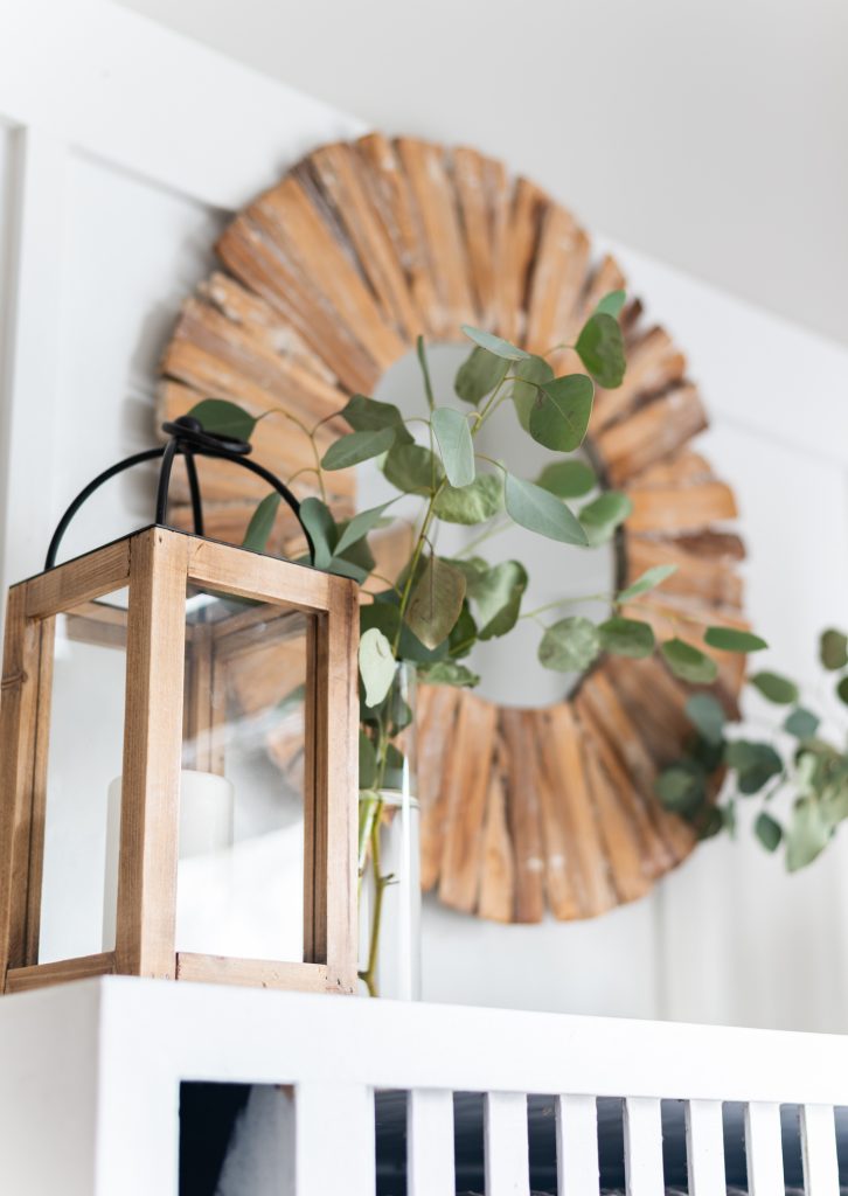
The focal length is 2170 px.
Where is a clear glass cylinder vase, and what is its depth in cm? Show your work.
Position in the image: (390, 845)
Endpoints: (390, 995), (400, 662)
Span in the image = sqrt((400 - 390)^2 + (995 - 662)^2) = 333 px
True span: about 22.3 cm
Distance from the camera = focal length * true span / span in the image = 2170 * 22.3 / 333 = 145.3 cm
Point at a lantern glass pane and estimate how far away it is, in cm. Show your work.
Position in the image: (85, 783)
Endpoints: (70, 958), (96, 599)
Span in the image = sqrt((96 - 70)^2 + (958 - 599)^2) = 360 px
True span: about 21.9 cm
Distance from the camera = focal length * true span / span in the image = 2170 * 21.9 / 360 = 132.0 cm
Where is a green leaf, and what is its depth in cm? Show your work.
Position in the image: (436, 602)
Endpoints: (426, 646), (444, 561)
Span in the image = sqrt((444 - 426)^2 + (646 - 561)^2) = 87 px
True span: about 5.7 cm
Distance from the camera = focal length * true span / span in the image = 2170 * 5.7 / 87 = 142.2 cm
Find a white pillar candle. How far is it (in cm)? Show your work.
Position in the image: (194, 846)
Endpoints: (112, 948), (217, 777)
Span in the image = sqrt((217 - 112)^2 + (948 - 777)^2) = 201 px
True span: about 12.1 cm
Distance from the camera = focal length * true span / span in the image = 2170 * 12.1 / 201 = 130.6 cm
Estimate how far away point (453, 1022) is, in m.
1.259
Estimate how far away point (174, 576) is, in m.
1.290
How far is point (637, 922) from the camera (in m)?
1.898
